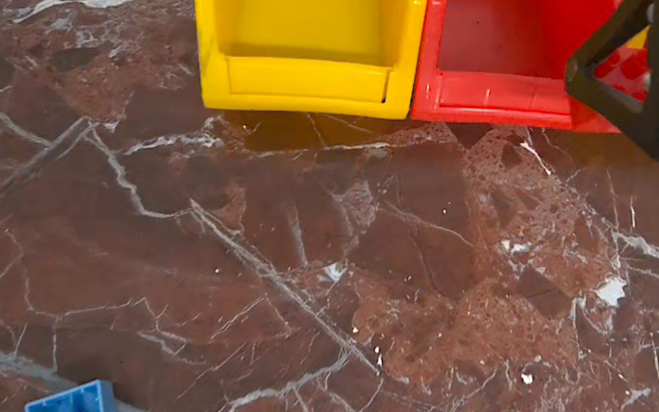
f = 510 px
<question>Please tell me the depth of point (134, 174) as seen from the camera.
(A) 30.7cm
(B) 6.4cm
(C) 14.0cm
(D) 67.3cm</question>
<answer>A</answer>
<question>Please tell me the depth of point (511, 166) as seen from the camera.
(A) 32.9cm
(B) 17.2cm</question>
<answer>A</answer>
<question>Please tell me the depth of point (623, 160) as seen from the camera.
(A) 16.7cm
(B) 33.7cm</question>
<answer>B</answer>
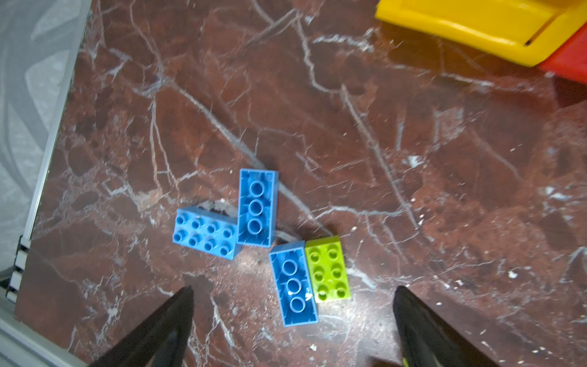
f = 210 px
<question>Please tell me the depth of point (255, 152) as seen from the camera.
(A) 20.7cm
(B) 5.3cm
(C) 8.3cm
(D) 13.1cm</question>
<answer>A</answer>
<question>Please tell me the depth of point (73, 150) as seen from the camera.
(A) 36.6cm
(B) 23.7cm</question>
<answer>B</answer>
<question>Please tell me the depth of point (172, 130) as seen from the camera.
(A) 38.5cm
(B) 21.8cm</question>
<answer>B</answer>
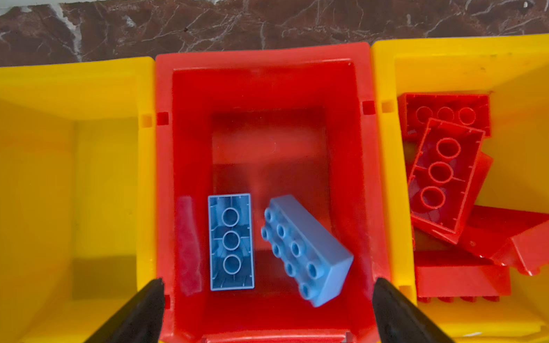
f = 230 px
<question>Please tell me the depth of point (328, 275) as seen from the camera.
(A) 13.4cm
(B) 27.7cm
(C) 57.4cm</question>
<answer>A</answer>
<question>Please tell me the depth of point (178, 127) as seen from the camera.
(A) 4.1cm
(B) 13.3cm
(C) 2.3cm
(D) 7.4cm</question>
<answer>B</answer>
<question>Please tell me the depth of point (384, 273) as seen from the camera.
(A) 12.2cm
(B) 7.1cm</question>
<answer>A</answer>
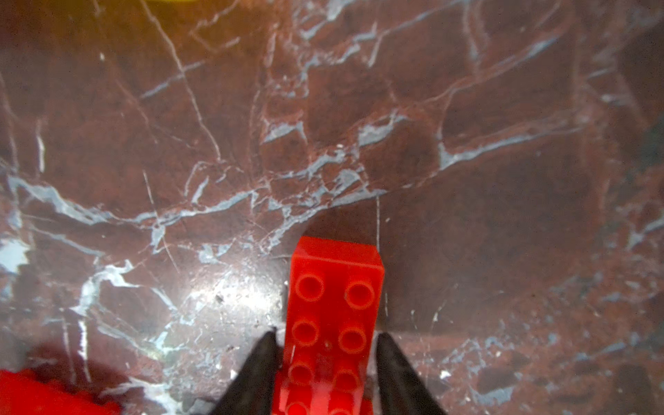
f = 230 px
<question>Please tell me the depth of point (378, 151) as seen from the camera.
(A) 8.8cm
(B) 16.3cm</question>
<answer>A</answer>
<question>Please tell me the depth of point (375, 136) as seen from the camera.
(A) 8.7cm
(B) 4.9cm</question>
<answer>A</answer>
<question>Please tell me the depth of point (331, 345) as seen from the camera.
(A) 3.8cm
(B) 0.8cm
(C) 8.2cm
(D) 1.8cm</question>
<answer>C</answer>
